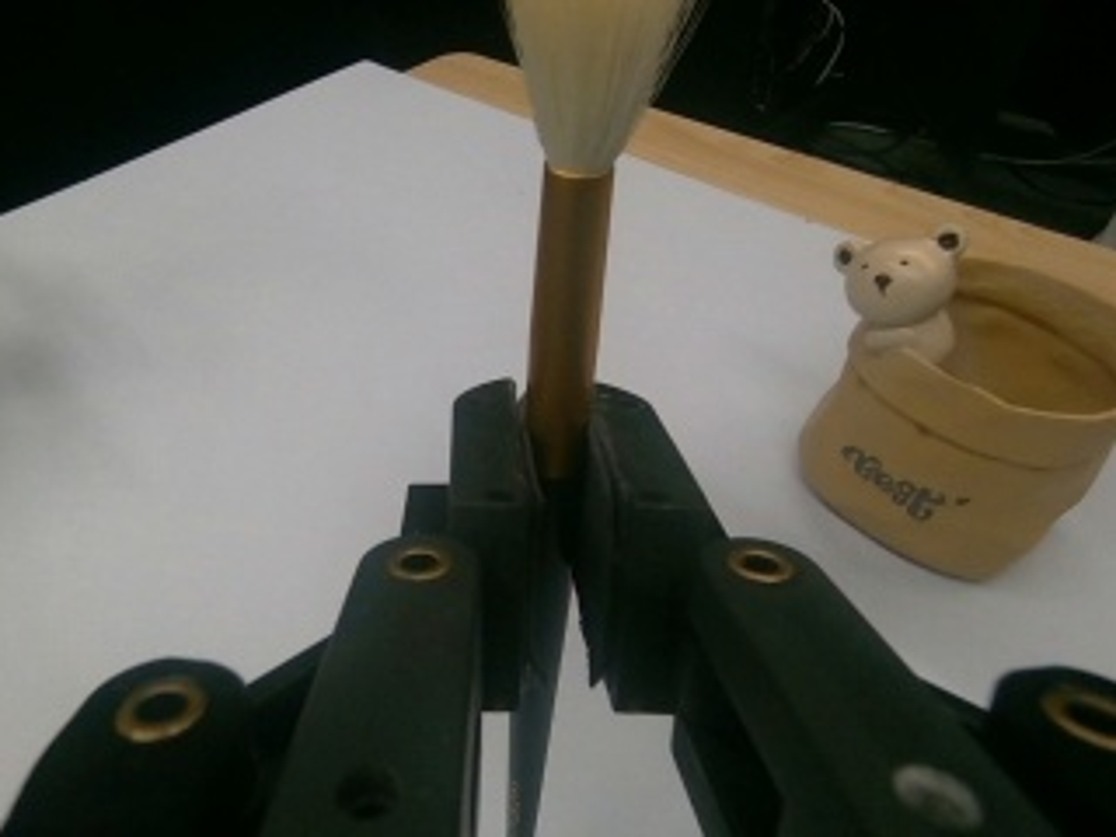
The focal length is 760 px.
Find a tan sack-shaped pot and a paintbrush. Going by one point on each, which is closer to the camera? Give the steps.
Tan sack-shaped pot: at (957, 448), depth ~ 21.3 cm
Paintbrush: at (598, 43), depth ~ 7.2 cm
Depths: 7.2 < 21.3
Closer: paintbrush
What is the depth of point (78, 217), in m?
0.48
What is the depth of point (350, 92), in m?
0.58
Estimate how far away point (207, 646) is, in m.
0.26
